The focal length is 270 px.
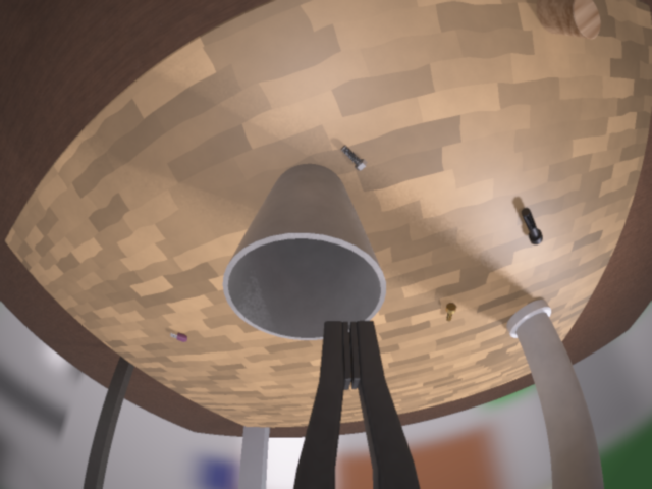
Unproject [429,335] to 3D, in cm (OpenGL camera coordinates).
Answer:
(16.4, -14.5, -39.4)

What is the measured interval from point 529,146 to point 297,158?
8.62 inches

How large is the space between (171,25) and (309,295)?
906 millimetres

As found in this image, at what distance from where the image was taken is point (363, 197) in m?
0.236

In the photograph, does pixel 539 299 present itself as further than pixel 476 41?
Yes

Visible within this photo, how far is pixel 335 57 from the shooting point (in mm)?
160

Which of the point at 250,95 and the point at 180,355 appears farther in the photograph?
the point at 180,355

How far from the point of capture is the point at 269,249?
0.680ft

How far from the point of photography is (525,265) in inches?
11.82

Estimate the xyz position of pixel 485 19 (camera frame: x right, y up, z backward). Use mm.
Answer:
(122, 172, -131)

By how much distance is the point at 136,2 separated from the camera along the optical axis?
455mm

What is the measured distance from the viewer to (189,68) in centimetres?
15.7

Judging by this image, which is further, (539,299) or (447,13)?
(539,299)

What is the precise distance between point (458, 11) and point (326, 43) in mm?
105

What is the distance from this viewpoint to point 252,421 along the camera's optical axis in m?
0.750

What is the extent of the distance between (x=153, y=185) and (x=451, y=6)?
0.296m

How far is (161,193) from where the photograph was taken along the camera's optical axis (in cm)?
22.4
